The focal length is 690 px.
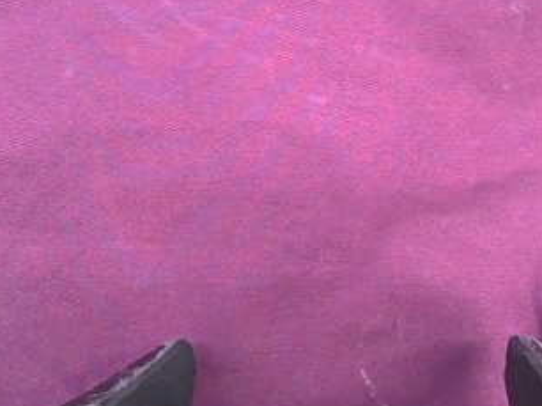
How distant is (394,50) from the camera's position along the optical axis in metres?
0.165

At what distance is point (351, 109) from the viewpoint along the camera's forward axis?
164mm

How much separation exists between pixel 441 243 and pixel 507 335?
0.092 feet

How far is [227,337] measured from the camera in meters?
0.160

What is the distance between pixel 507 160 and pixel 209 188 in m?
0.072

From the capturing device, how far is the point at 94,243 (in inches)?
6.33

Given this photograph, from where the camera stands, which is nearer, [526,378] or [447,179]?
[526,378]

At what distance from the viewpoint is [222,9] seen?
0.165 metres

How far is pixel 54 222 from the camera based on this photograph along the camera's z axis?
6.33 inches

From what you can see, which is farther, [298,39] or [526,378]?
[298,39]

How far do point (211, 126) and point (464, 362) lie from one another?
3.21 inches

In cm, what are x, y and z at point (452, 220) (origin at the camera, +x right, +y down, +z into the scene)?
(4.4, 0.4, 16.2)

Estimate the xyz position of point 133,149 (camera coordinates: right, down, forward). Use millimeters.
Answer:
(-30, -12, 162)

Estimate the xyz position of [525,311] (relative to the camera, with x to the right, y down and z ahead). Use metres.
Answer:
(0.062, 0.026, 0.161)

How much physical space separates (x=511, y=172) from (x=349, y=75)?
46 millimetres

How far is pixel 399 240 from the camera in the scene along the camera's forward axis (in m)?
0.162

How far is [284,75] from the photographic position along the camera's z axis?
0.164 m

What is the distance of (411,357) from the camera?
0.160m

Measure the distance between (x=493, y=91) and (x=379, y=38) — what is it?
3.1cm

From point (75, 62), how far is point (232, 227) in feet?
0.164

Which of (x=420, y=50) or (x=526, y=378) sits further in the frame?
(x=420, y=50)
